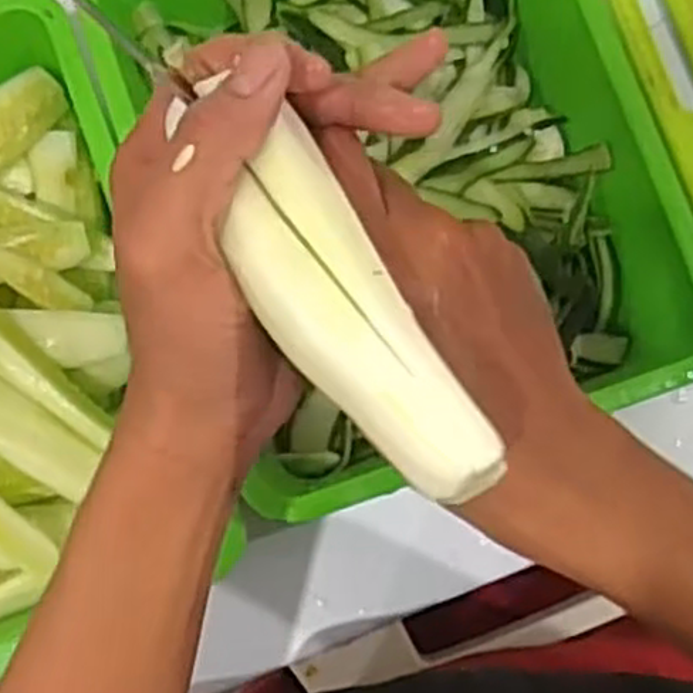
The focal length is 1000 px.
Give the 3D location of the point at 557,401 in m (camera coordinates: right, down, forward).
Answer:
(0.067, 0.018, 0.320)

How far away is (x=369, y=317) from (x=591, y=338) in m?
0.300

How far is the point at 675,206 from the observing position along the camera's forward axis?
46.7 centimetres

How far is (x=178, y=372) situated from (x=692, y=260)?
0.273 metres

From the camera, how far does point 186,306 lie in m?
0.282

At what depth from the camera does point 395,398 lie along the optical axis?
254 millimetres

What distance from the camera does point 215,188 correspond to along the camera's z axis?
275mm

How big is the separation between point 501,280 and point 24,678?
0.648 feet

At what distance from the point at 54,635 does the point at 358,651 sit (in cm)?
26.5

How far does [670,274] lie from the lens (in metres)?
0.480

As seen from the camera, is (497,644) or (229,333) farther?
(497,644)

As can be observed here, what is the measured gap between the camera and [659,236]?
1.581 ft

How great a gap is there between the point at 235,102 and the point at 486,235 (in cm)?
9.5

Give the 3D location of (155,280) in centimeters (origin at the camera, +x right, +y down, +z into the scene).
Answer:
(-5.3, -1.8, 27.9)

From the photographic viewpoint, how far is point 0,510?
1.522 feet

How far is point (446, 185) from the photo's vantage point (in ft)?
1.737

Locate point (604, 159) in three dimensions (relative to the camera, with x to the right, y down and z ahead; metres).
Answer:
(0.129, -0.093, 0.504)

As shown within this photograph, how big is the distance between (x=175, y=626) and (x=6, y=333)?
206 millimetres

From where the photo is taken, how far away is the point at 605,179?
0.512m
